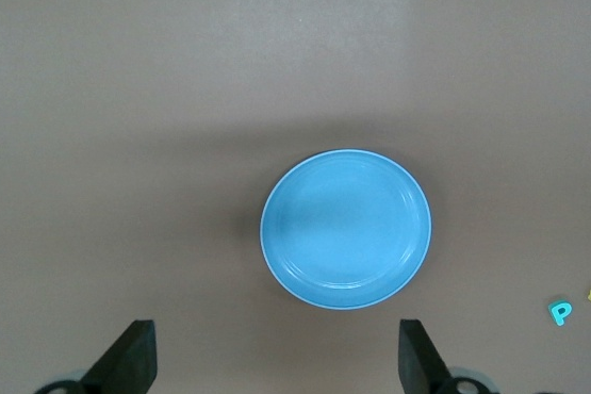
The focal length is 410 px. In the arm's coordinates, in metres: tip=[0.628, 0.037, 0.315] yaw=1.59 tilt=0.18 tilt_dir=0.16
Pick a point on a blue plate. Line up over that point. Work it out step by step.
Blue plate: at (347, 218)
Going straight down, the gripper lands at: (288, 153)
Error right in the picture ≈ 0.067 m
Error up in the picture ≈ -0.080 m
Picture right, in the arm's axes = (cos(yaw), sin(yaw)) = (cos(1.59), sin(1.59)) = (-0.019, 1.000)
Picture up, in the arm's axes = (-sin(yaw), cos(yaw)) = (-1.000, -0.019)
Move = error right * picture right + error up * picture up = 0.067 * (-0.019, 1.000) + (-0.080) * (-1.000, -0.019) = (0.079, 0.069) m
Goal = tip + move = (0.628, 0.037) + (0.079, 0.069) = (0.707, 0.106) m
Distance to move = sqrt(0.079^2 + 0.069^2) = 0.105 m
Lined up before moving (within 0.02 m)? 0.105 >= 0.02, so no
